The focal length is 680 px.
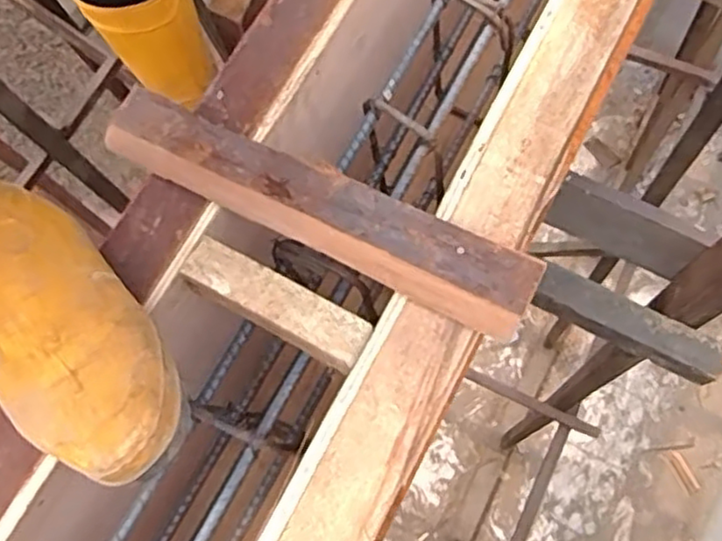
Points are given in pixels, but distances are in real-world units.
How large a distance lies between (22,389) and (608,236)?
2.355 ft

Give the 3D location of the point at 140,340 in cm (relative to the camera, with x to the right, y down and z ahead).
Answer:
(-14.7, 4.7, 47.6)

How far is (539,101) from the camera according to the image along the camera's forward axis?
546 millimetres

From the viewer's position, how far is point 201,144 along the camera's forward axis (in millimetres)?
544

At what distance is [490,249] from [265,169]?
0.183 metres

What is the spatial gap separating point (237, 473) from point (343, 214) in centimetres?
21.6

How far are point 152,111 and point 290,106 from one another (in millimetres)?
109

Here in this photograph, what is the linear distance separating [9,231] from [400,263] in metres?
0.263

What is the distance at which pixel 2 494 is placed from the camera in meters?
0.497

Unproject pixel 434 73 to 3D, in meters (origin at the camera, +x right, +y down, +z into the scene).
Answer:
(0.082, -0.219, 0.753)

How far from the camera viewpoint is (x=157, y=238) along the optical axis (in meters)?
0.543

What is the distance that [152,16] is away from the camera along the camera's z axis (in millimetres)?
724

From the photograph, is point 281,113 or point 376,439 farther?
point 281,113

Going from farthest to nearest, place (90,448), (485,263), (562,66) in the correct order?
(562,66), (485,263), (90,448)

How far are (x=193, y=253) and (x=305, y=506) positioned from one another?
0.667 feet

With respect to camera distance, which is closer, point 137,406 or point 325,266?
point 137,406

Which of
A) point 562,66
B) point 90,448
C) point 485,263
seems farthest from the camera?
point 562,66

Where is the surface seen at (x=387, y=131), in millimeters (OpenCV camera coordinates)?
(29, -148, 725)

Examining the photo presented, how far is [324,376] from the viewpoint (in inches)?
25.48

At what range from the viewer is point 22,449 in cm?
50.2

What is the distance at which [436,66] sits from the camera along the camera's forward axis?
0.764 meters

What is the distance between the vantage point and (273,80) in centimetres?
57.3
